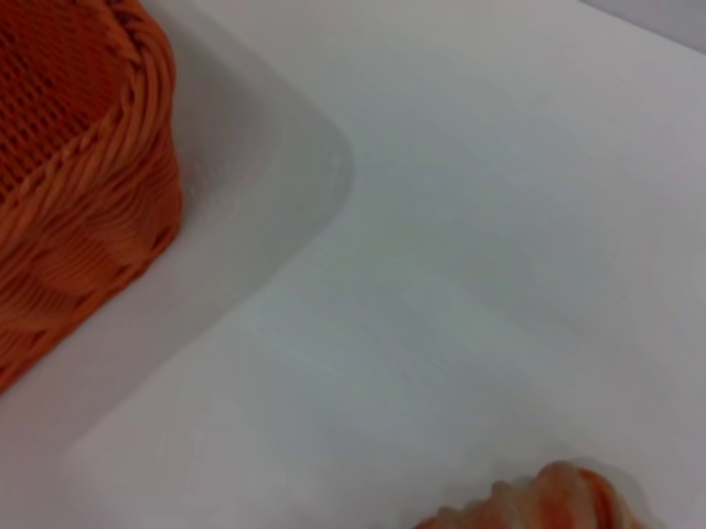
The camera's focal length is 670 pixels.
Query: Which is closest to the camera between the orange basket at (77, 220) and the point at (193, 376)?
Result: That's the orange basket at (77, 220).
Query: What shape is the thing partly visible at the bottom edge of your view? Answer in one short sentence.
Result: The part I can see is rounded and bumpy, with ridges.
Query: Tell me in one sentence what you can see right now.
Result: I see a pale surface with part of an orange woven basket casting a shadow at the left, and a ridged orange and beige item partly in view at the bottom.
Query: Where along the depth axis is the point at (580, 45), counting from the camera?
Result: The camera is 28.4 centimeters from the point at (580, 45).
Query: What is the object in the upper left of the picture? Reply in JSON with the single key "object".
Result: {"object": "basket"}
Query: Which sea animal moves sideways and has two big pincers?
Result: A crab
